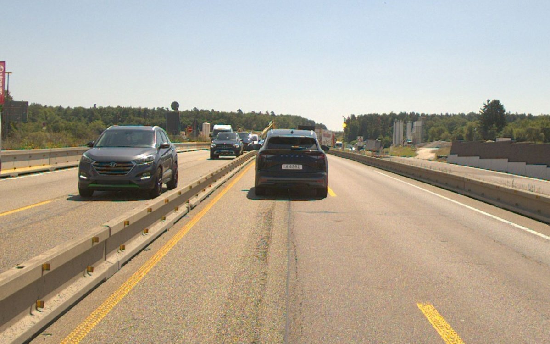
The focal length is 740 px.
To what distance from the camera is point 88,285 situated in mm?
6925

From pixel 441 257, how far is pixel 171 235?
13.4ft

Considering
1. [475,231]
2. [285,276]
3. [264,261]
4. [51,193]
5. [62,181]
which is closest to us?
[285,276]

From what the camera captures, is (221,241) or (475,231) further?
(475,231)

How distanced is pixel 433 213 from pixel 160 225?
6167 millimetres

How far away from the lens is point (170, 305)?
21.9 feet

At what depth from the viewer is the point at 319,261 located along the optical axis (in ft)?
29.5

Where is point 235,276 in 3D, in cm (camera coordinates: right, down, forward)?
(-42, 106, 801)

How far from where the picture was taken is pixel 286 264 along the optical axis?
28.9 ft

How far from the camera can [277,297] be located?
276 inches

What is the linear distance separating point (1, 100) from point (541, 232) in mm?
10854

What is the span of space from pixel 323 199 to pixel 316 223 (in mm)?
4928

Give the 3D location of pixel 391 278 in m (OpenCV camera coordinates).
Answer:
(1.27, 1.10, 8.06)

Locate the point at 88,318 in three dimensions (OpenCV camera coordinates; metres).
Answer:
(-1.53, 1.14, 6.20)

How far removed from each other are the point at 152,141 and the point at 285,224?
26.4 feet

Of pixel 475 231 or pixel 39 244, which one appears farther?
pixel 475 231

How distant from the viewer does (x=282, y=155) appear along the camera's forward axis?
55.8ft

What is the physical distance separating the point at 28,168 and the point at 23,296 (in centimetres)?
2179

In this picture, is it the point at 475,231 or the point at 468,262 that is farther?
the point at 475,231

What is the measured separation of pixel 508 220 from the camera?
14.4m

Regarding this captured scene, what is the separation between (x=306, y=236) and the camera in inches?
436

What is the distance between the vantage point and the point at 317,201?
17147mm

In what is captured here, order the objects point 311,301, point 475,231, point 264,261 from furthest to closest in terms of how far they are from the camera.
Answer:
point 475,231 → point 264,261 → point 311,301
